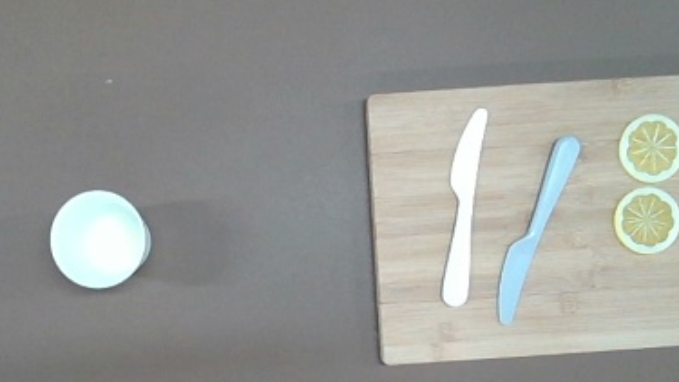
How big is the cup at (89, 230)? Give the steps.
Physical span ~ 7.7 cm
Edges: (64, 205), (133, 274)
Apparent span = sqrt((133 - 64)**2 + (274 - 205)**2) = 98 px
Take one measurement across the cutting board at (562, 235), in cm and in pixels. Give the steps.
Physical span ~ 24.0 cm
Edges: (553, 84), (569, 352)
Apparent span = sqrt((569 - 553)**2 + (352 - 84)**2) = 268 px
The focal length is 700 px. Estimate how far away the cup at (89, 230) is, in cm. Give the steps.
Distance from the camera = focal length * physical span / apparent span = 700 * 7.7 / 98 = 55.0 cm
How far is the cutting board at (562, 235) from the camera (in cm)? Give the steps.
Distance from the camera = focal length * physical span / apparent span = 700 * 24.0 / 268 = 62.7 cm
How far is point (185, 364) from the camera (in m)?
0.643
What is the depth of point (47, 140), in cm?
63.1
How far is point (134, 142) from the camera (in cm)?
63.1
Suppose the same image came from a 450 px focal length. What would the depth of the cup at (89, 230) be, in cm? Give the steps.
Distance from the camera = focal length * physical span / apparent span = 450 * 7.7 / 98 = 35.4 cm
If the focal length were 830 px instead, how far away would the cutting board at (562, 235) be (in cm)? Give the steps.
Distance from the camera = focal length * physical span / apparent span = 830 * 24.0 / 268 = 74.3 cm
